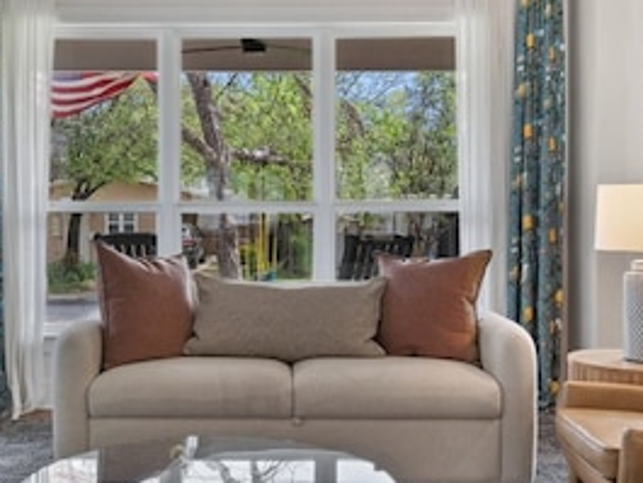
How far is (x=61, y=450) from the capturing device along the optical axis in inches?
128

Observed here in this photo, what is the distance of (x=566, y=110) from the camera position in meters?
4.54

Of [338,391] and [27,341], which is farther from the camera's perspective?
[27,341]

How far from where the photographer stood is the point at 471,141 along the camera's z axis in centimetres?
461

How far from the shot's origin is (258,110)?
4728mm

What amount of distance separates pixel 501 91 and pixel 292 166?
121 centimetres

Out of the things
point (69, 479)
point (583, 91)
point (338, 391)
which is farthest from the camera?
point (583, 91)

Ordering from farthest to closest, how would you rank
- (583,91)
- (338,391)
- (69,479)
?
(583,91) → (338,391) → (69,479)

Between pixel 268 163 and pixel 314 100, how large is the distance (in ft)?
1.45

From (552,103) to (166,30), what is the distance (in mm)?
2128

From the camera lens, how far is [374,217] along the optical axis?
189 inches

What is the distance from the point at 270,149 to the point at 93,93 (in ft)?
3.42

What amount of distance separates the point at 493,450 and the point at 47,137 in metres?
2.80

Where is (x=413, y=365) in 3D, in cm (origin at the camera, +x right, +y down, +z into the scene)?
(36, 48, 339)

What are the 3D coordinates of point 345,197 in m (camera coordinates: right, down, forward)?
(0.13, -0.25, 4.78)

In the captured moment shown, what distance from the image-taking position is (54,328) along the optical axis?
464 centimetres

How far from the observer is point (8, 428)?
415 centimetres

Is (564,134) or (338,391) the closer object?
(338,391)

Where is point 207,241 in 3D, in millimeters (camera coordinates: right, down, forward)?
(-653, -4, 4763)

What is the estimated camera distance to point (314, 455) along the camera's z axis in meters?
2.58

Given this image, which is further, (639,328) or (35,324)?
(35,324)

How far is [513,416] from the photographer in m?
3.26

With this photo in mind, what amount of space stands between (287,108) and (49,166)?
136cm
